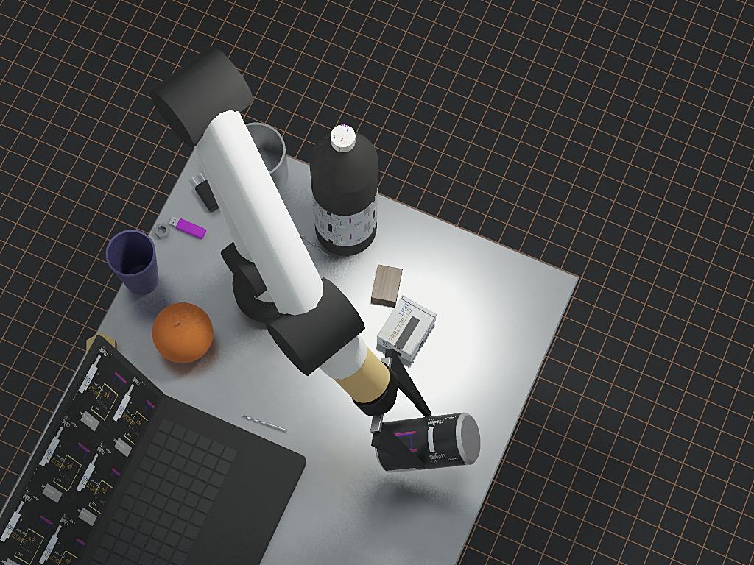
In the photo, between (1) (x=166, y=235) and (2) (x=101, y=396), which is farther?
(1) (x=166, y=235)

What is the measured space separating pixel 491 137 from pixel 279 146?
850mm

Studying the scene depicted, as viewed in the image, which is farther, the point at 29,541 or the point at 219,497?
the point at 219,497

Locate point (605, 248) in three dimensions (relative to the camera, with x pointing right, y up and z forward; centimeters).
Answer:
(43.1, 6.4, 281.2)

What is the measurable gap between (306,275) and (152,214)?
1225 mm

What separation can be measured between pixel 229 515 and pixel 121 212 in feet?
3.279

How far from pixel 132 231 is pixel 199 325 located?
0.155 meters

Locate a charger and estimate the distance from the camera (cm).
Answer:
(206, 194), 212.1 cm

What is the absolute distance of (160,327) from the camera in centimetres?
200.2

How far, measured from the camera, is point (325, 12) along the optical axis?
2.970 meters

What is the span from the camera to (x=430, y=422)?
73.90 inches

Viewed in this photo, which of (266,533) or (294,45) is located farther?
(294,45)

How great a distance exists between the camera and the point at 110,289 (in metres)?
2.778

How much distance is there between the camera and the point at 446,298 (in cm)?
209.2

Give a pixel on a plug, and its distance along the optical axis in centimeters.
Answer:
[188,227], 211.5 centimeters

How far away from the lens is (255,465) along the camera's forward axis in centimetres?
200.0

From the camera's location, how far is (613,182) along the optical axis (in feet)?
9.369

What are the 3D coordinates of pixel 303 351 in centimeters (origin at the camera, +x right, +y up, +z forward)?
(-8.1, -7.6, 165.1)

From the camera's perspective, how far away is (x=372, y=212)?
2.012 metres
